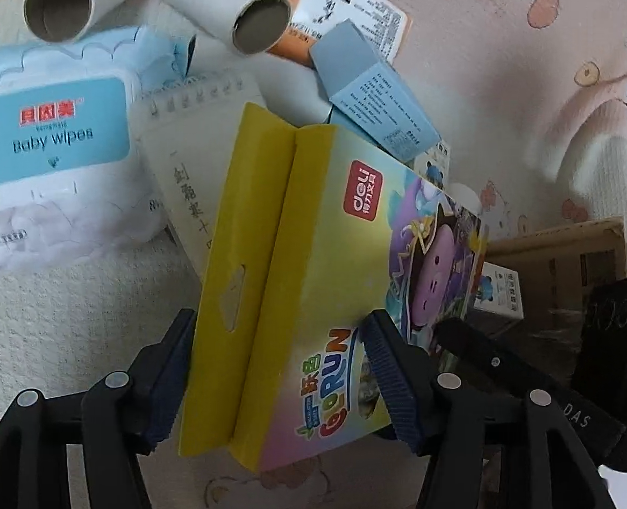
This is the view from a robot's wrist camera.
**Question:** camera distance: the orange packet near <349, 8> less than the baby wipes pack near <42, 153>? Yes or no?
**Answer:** no

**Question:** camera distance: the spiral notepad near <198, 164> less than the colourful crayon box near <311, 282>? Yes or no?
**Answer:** no

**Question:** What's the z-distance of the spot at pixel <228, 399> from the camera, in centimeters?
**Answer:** 10.4 centimeters

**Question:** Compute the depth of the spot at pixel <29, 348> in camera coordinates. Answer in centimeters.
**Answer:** 12.7 centimeters

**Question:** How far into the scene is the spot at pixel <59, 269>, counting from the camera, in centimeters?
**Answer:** 13.9 centimeters

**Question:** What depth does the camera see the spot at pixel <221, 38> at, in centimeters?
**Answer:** 15.1 centimeters

